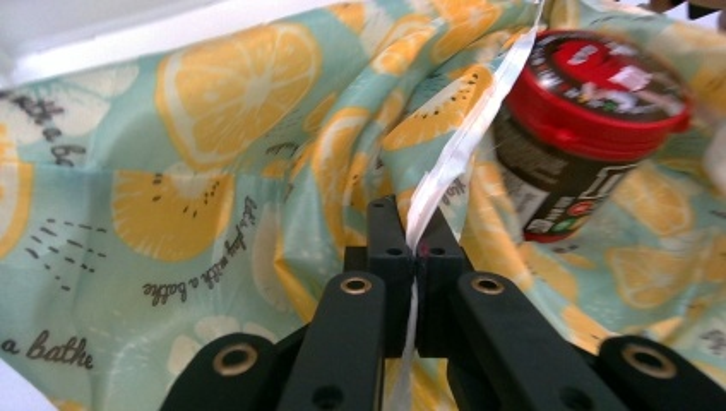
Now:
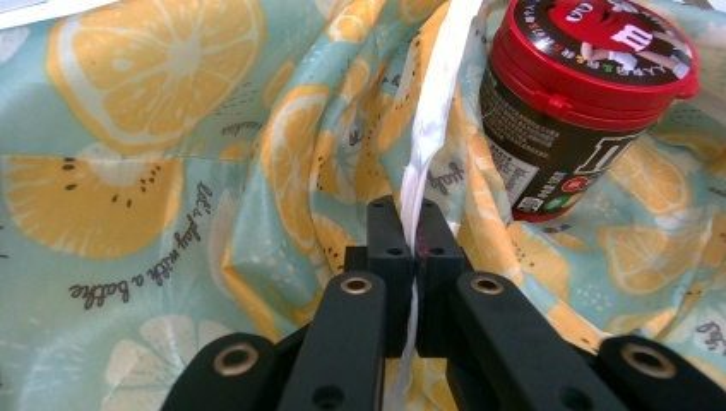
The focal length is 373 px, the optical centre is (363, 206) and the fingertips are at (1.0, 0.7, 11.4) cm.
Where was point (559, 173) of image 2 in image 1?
[566, 198]
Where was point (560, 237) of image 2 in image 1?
[569, 256]
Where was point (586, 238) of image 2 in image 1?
[593, 258]
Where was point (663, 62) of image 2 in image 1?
[658, 101]
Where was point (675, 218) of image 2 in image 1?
[678, 239]
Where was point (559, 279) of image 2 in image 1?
[568, 295]
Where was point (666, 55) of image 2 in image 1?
[661, 94]
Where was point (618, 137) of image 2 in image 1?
[621, 166]
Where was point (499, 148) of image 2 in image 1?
[511, 174]
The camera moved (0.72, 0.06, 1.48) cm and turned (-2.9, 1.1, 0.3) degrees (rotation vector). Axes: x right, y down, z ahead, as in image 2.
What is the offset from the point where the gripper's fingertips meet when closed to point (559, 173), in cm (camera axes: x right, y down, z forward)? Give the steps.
Match in image 1: (566, 198)
Lens distortion: small
Without the rotation = (566, 198) rotated by (2.9, -1.1, -0.3) degrees = (557, 178)
Shift in y = 178 - 173 = 5 px, too small to triangulate
Depth ~ 14.1 cm
Right of the camera = (x - centre x) * depth / focal length = (559 - 363) * 14.1 / 373 = 7.4 cm
Down from the camera = (y - centre y) * depth / focal length = (173 - 206) * 14.1 / 373 = -1.2 cm
From the fingertips = (right, down, depth) - fingertips = (7.4, -1.2, 14.1) - (1.0, 0.7, 11.4) = (6.4, -1.9, 2.7) cm
Between the fingers? no
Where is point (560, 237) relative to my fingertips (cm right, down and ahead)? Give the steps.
Match in image 1: (569, 256)
Lens distortion: small
Without the rotation = (569, 256) rotated by (2.9, -1.1, -0.3) degrees = (559, 235)
Shift in y = 235 - 237 = -2 px, too small to triangulate
Depth ~ 15.6 cm
Right of the camera = (x - centre x) * depth / focal length = (560 - 363) * 15.6 / 373 = 8.2 cm
Down from the camera = (y - centre y) * depth / focal length = (237 - 206) * 15.6 / 373 = 1.3 cm
From the fingertips = (right, down, depth) - fingertips = (8.2, 1.3, 15.6) - (1.0, 0.7, 11.4) = (7.2, 0.6, 4.2) cm
Between the fingers? no
